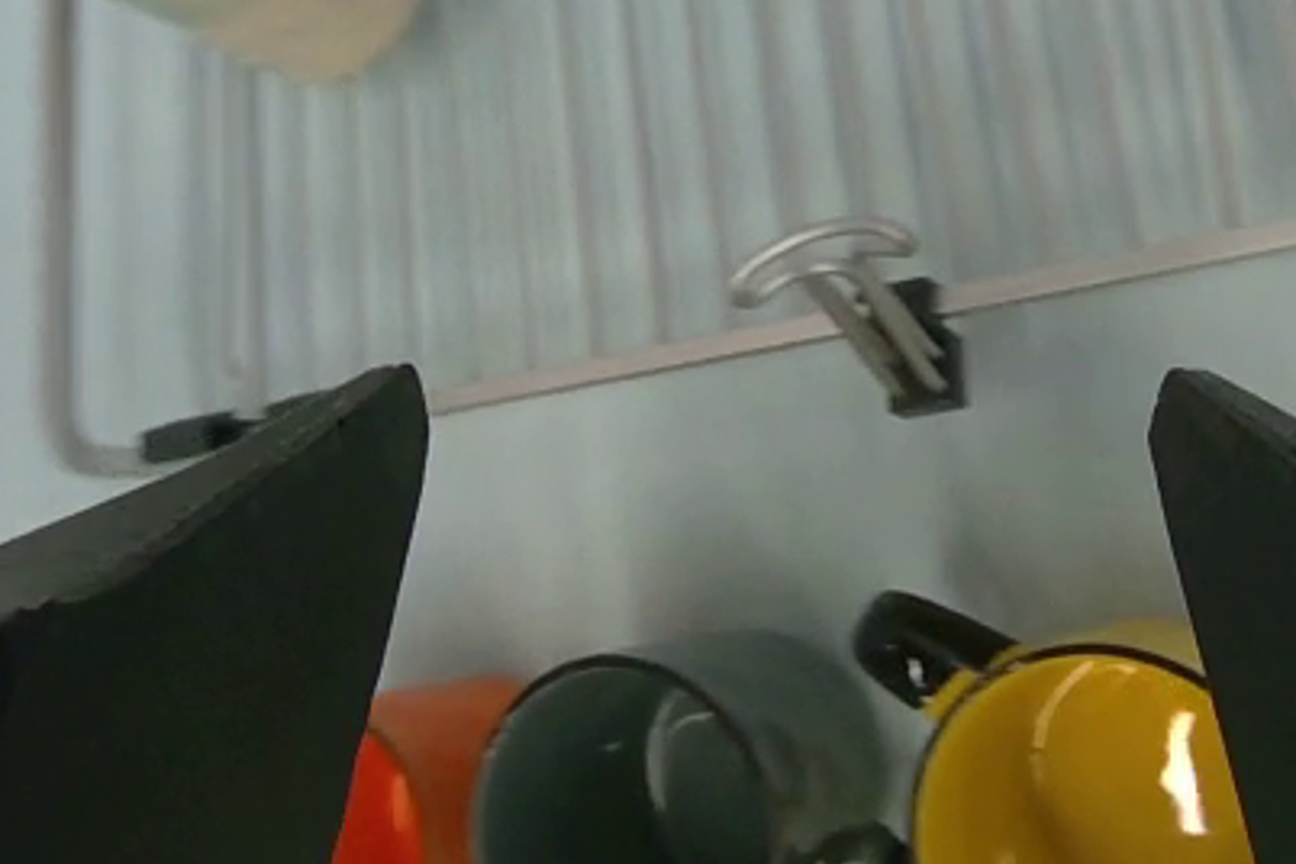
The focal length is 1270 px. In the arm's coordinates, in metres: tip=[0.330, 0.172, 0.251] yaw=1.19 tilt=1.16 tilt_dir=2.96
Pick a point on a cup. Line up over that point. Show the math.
Cup: at (672, 797)
Where the gripper would land: (1150, 481)
Error right in the picture ≈ -0.147 m
Error up in the picture ≈ -0.091 m
Picture right, in the arm's axes = (cos(yaw), sin(yaw)) = (cos(1.19), sin(1.19)) = (0.372, 0.928)
Picture up, in the arm's axes = (-sin(yaw), cos(yaw)) = (-0.928, 0.372)
Move = error right * picture right + error up * picture up = -0.147 * (0.372, 0.928) + (-0.091) * (-0.928, 0.372) = (0.030, -0.170) m
New position = tip + move = (0.330, 0.172) + (0.030, -0.170) = (0.360, 0.002) m
Distance to move = sqrt(0.030^2 + (-0.170)^2) = 0.173 m
Lined up before the move (within 0.02 m)? 0.173 >= 0.02, so no
